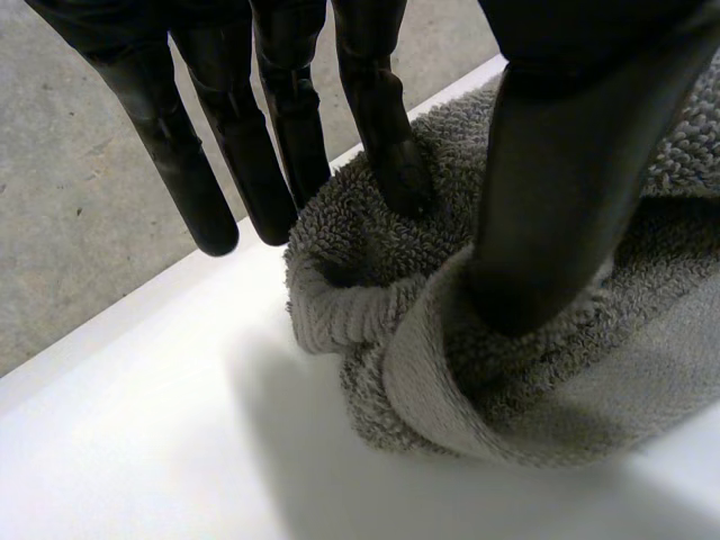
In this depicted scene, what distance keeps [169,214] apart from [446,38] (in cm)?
44.3

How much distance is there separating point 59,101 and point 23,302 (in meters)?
0.206

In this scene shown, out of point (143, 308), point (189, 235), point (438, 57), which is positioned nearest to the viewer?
point (143, 308)

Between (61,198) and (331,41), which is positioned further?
(331,41)

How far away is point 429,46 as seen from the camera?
1.993 feet

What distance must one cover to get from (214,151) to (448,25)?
374 mm

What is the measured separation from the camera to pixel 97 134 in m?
0.453

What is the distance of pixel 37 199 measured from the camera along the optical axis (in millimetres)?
440

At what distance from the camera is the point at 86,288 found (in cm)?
47.3

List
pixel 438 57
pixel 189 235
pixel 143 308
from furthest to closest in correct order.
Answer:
pixel 438 57
pixel 189 235
pixel 143 308

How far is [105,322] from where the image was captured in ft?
1.415

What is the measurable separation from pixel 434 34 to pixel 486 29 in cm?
9.4

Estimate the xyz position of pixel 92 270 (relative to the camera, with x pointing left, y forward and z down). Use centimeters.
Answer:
(28.9, 47.3, -0.3)

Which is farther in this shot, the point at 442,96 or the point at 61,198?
the point at 442,96

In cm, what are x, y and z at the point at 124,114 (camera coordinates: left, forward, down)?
(24.9, 46.1, -16.8)

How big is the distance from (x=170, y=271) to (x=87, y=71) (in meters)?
0.216

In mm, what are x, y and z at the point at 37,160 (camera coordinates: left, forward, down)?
(321, 434, -113)

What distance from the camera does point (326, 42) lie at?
0.542 meters

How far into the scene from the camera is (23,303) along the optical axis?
45.0cm

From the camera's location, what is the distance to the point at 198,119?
19.21 inches

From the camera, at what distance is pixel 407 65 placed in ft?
1.963

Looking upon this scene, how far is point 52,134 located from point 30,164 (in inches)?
1.44

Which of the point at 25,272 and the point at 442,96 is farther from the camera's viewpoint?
the point at 442,96
